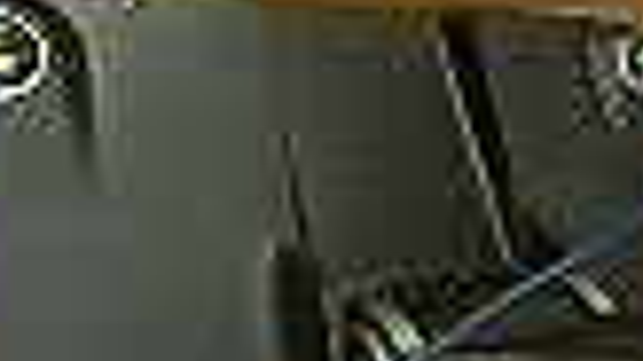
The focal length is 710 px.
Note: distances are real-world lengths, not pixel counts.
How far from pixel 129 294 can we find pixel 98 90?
0.436ft

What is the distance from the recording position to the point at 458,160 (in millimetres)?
604

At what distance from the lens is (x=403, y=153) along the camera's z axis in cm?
58.8

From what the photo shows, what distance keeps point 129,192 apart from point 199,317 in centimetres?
9.1

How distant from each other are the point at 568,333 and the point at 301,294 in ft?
0.567

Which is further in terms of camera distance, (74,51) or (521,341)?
(74,51)

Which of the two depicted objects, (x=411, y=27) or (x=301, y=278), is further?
(x=411, y=27)

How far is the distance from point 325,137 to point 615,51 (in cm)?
31.0

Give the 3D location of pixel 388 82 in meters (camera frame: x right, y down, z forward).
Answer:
(0.058, -0.084, 0.611)

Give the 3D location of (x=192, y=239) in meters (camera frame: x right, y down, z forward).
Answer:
(-0.082, 0.038, 0.475)

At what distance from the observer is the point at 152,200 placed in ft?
1.560

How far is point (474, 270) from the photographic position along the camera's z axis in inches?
22.49

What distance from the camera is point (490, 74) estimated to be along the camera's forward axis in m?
0.600

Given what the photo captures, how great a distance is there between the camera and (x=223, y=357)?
457 mm

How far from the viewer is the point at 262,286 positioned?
476 mm

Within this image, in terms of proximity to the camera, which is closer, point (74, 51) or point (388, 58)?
point (74, 51)

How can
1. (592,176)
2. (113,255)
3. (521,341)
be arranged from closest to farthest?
(521,341) → (113,255) → (592,176)

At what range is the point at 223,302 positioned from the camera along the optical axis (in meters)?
0.467

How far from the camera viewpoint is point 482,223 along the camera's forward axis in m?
0.590

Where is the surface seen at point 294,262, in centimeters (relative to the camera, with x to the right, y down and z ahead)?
(-1.7, 5.5, 48.0)

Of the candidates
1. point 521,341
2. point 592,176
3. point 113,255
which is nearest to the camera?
point 521,341

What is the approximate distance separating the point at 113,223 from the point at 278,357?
5.21 inches

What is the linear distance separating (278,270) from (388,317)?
91mm
